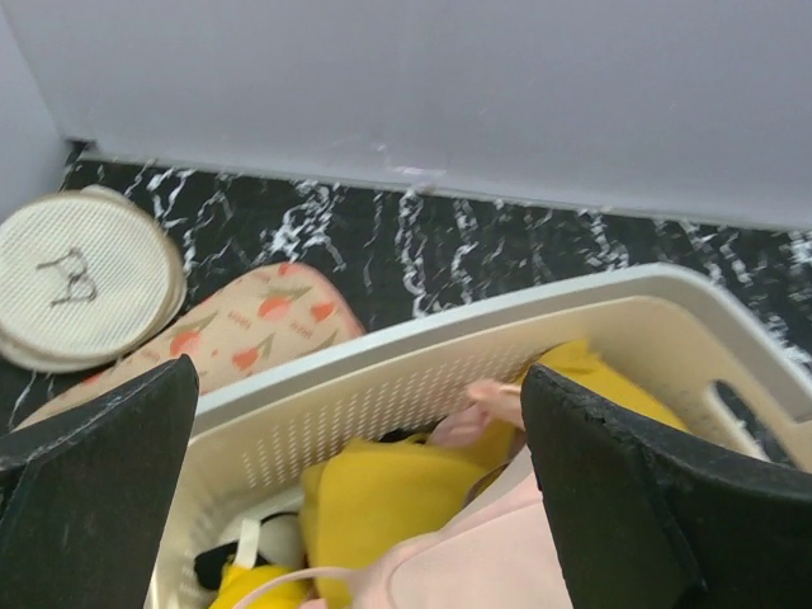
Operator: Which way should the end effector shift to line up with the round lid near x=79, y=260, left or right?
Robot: left
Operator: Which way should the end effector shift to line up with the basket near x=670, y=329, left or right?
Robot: right
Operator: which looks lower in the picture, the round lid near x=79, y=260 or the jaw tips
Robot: the jaw tips
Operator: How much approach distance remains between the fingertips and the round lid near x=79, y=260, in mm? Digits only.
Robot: 267
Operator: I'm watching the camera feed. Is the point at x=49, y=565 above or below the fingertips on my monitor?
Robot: below
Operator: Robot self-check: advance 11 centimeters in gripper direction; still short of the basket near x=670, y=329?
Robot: yes
